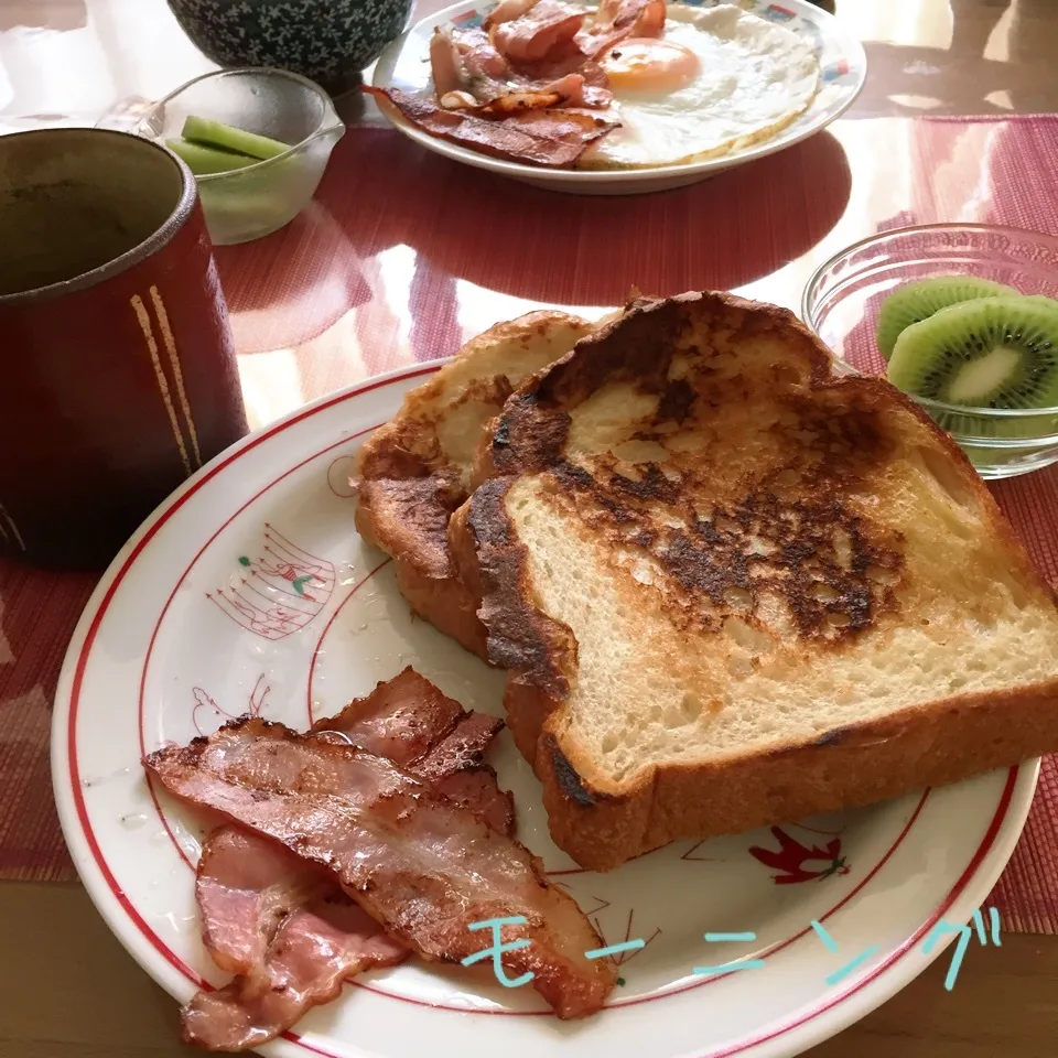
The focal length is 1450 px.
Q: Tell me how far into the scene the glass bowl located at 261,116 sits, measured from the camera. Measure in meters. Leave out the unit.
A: 0.55
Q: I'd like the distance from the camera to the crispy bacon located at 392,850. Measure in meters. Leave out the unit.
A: 0.34
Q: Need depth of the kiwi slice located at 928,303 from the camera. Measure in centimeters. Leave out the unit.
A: 44
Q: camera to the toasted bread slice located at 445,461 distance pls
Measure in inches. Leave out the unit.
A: 16
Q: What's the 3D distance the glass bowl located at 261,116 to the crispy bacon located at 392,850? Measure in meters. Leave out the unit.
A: 0.32
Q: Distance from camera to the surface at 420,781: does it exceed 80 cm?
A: no
